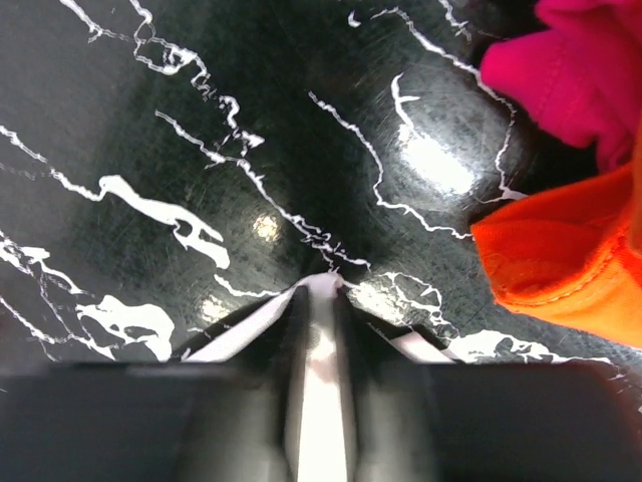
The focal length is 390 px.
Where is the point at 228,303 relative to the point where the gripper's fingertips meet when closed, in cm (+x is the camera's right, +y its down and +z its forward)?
(-3.7, 0.4, 0.7)

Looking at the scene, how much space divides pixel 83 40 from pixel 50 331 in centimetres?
12.1

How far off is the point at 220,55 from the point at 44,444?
11.0cm

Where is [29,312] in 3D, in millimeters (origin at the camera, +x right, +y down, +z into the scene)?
(-124, 28, 163)

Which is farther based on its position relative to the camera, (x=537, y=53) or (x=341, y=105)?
(x=341, y=105)

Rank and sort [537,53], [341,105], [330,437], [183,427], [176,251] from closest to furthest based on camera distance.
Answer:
[183,427]
[537,53]
[341,105]
[176,251]
[330,437]

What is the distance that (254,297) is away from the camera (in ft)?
0.506

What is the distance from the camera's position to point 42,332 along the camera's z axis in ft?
0.550

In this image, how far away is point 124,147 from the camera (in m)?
0.128

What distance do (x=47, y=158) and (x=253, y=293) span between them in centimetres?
8.4

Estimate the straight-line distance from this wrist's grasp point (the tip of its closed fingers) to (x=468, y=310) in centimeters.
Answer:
5.9

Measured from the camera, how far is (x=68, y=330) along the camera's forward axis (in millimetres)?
166

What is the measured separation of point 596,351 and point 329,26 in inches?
6.36

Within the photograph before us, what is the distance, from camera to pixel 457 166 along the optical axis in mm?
127

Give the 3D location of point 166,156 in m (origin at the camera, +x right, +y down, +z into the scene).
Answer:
(-0.052, -0.029, 0.129)

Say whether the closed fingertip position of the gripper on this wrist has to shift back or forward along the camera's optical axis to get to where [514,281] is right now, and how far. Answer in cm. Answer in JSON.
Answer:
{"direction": "back", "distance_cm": 3.6}

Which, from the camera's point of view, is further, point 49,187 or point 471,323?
point 471,323

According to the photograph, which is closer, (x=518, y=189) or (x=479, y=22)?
(x=479, y=22)

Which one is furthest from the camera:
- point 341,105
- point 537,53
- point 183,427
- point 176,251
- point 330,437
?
point 330,437

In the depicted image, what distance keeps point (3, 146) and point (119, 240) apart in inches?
1.84

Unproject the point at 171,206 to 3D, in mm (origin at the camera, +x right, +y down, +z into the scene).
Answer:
(-54, -14, 137)

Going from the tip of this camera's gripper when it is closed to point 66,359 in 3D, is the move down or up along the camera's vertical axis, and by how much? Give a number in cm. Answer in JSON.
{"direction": "down", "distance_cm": 3.2}

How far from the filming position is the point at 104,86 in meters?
0.119

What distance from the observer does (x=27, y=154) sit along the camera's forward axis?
0.130 meters

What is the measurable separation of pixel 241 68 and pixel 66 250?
0.097 m

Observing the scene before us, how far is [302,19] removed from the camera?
0.109 metres

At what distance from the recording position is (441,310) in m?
0.154
